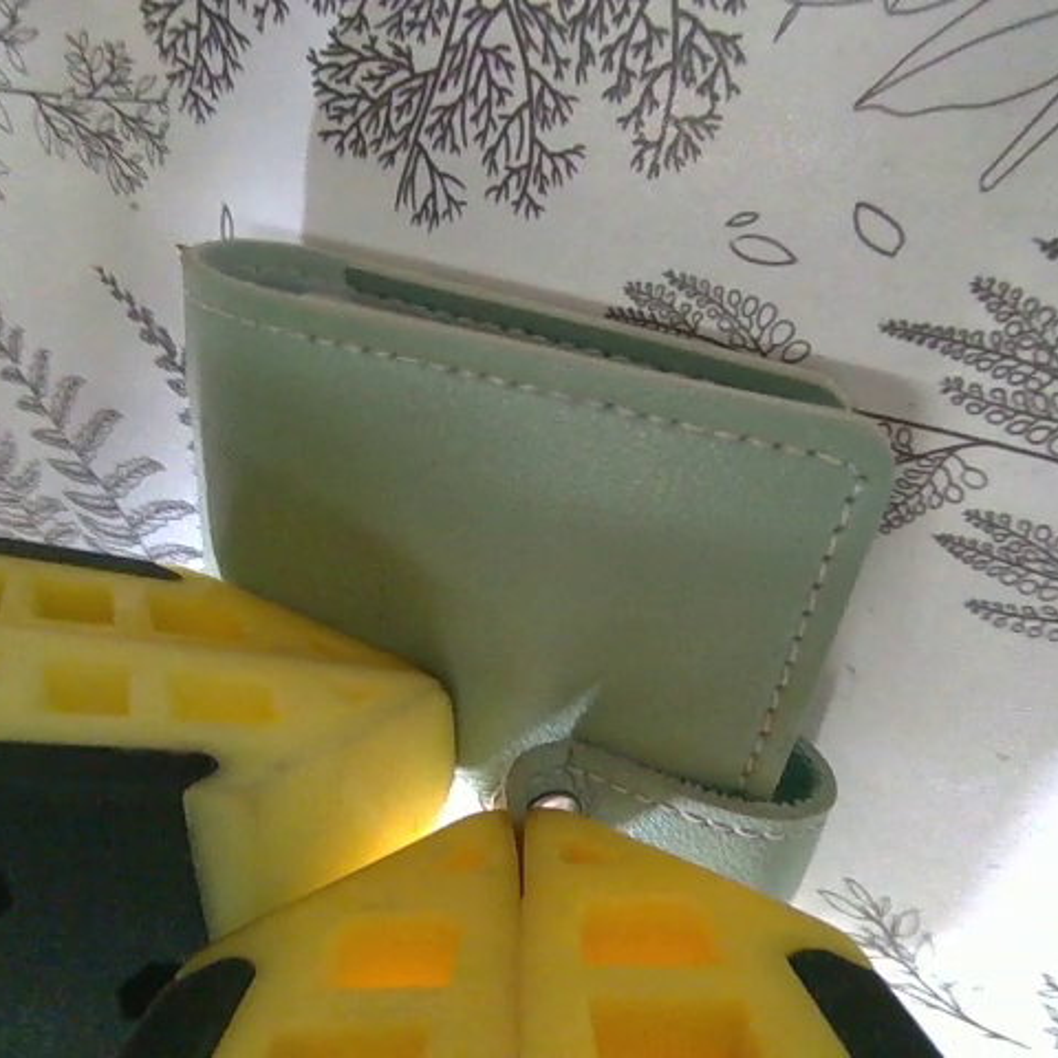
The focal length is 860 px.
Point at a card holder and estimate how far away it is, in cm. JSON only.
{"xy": [602, 523], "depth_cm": 8.2}
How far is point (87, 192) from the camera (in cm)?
11.4
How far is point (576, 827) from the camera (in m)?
0.085
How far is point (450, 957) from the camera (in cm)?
6.7
